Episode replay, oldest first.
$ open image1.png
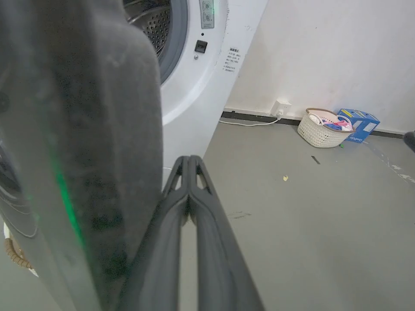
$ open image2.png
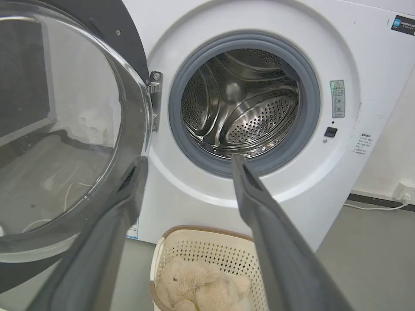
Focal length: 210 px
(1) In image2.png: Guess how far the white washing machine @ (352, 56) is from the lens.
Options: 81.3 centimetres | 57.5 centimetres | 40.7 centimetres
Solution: 40.7 centimetres
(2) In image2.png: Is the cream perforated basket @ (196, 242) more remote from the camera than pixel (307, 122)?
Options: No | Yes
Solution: Yes
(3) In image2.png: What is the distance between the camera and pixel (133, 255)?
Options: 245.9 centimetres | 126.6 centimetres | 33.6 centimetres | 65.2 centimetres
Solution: 65.2 centimetres
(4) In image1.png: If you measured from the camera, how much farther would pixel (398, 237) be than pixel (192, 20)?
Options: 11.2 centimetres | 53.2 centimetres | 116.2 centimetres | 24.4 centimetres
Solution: 53.2 centimetres
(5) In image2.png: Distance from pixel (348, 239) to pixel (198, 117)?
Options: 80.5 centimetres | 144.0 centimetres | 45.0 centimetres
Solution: 80.5 centimetres
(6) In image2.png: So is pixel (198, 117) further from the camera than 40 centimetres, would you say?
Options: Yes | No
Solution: Yes
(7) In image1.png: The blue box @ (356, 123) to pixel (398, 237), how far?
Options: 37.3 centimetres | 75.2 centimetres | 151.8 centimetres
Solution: 75.2 centimetres
